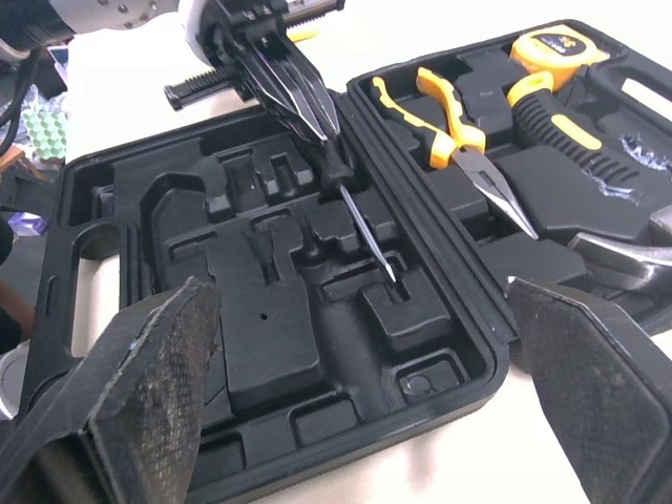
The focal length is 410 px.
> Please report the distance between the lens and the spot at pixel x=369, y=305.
about 18.1 centimetres
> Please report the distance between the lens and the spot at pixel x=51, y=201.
about 24.2 centimetres
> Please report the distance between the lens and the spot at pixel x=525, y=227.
about 19.4 centimetres
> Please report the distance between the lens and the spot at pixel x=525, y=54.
about 27.5 centimetres
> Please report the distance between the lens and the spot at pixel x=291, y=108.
about 22.0 centimetres
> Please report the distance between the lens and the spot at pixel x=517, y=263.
about 18.0 centimetres
